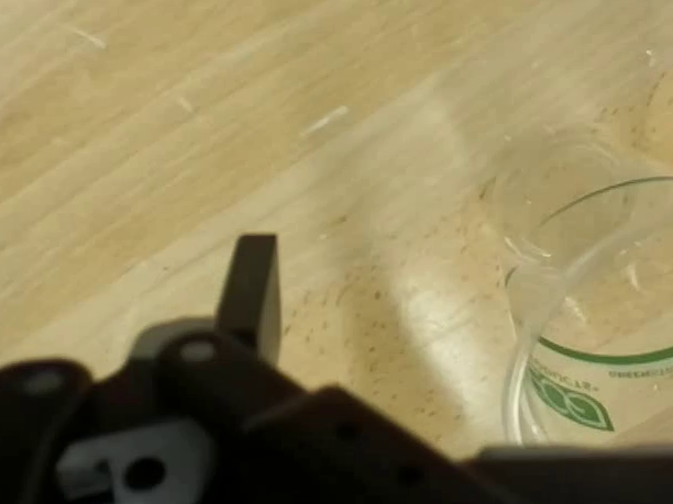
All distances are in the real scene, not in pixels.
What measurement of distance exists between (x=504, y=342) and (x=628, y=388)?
0.057 metres

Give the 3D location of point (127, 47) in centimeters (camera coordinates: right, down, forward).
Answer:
(-6.3, -6.2, 24.5)

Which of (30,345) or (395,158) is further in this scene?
(30,345)

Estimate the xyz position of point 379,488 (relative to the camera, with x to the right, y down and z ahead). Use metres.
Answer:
(0.004, 0.023, 0.079)

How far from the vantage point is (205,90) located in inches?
9.90

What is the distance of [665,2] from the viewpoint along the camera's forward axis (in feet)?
0.803

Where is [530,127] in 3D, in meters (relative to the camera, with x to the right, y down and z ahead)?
(0.063, -0.041, 0.260)

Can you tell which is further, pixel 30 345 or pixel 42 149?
pixel 30 345

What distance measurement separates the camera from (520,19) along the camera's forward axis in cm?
24.5

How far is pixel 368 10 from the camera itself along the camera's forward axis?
0.242m

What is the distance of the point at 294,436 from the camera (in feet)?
0.285

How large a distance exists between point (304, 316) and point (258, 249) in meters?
0.139

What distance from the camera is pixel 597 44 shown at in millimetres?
249

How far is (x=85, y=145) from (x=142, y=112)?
22 mm

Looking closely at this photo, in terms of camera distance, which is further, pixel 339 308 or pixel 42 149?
pixel 339 308

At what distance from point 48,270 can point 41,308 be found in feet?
0.049

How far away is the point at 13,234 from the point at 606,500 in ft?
0.755

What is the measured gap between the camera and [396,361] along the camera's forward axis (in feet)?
0.974

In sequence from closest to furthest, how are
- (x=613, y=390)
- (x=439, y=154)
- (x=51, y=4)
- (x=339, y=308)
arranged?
1. (x=51, y=4)
2. (x=439, y=154)
3. (x=339, y=308)
4. (x=613, y=390)

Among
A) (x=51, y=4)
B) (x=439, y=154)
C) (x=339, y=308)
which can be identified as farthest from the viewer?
(x=339, y=308)

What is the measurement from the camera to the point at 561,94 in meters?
0.256

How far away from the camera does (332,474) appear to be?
8.2 cm

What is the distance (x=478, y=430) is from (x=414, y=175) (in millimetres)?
111
